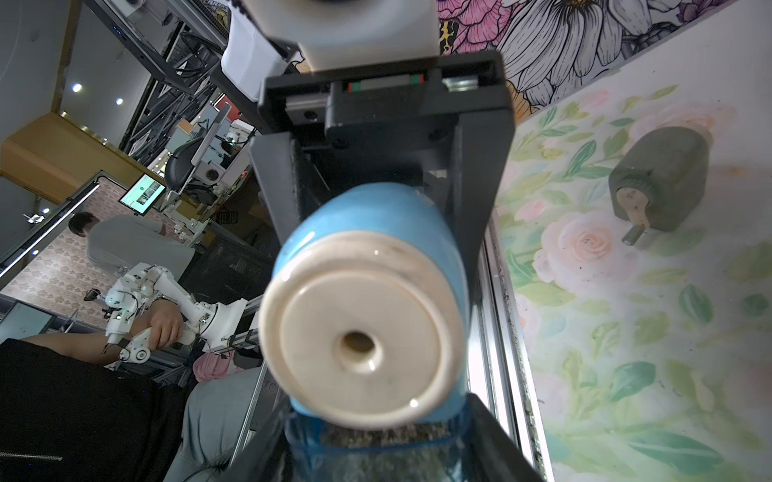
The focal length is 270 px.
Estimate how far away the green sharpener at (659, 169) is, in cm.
25.9
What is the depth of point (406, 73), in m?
0.107
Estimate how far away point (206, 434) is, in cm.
73.6
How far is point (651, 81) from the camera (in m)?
0.392
